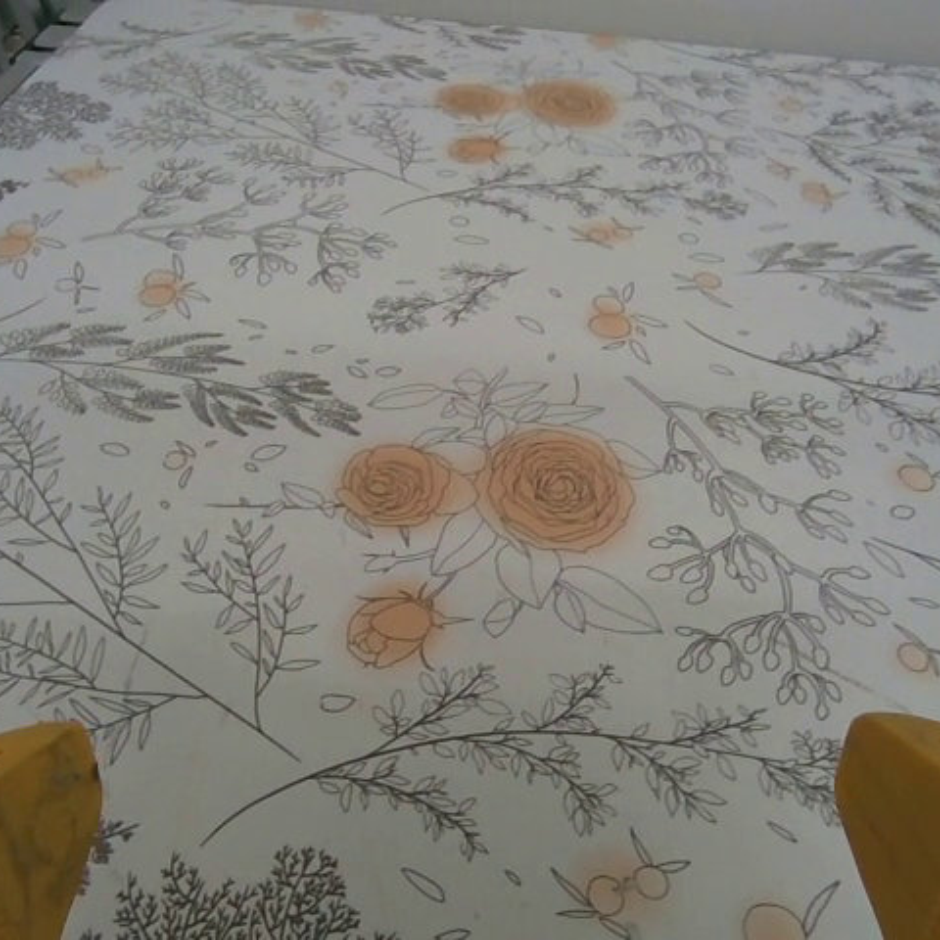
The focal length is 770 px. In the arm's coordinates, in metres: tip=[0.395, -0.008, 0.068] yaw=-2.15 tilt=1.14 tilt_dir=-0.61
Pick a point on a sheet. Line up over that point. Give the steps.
Sheet: pixel (465, 435)
Spot straight below the gripper: (449, 875)
Gap right in the image ≈ 0.004 m
Gap up in the image ≈ 0.107 m
Image right, in the arm's axes = (cos(yaw), sin(yaw)) = (cos(-2.15), sin(-2.15)) = (-0.547, -0.837)
Image up, in the arm's axes = (-sin(yaw), cos(yaw)) = (0.837, -0.547)
Move = gap right × image right + gap up × image up = 0.004 × (-0.547, -0.837) + 0.107 × (0.837, -0.547) = (0.087, -0.062) m
Goal = tip + move = (0.395, -0.008) + (0.087, -0.062) = (0.482, -0.070) m
Distance to move = √(0.087² + (-0.062)²) = 0.107 m
Lined up to begin with (within 0.02 m)? 0.107 ≥ 0.02, so no
